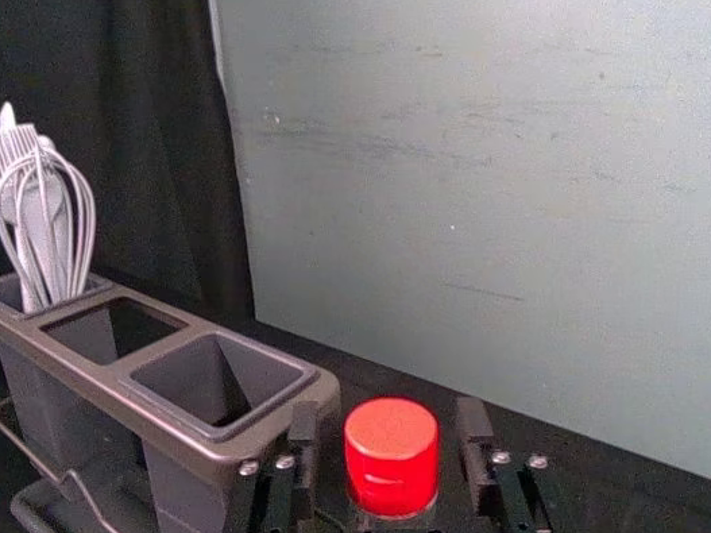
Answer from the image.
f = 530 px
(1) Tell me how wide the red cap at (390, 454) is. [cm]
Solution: Roughly 2.9 centimeters
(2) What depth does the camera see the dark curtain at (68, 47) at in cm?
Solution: Roughly 79.6 centimeters
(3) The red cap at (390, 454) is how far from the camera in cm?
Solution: Roughly 15.4 centimeters
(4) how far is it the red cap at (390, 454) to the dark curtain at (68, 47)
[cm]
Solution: Roughly 84.7 centimeters
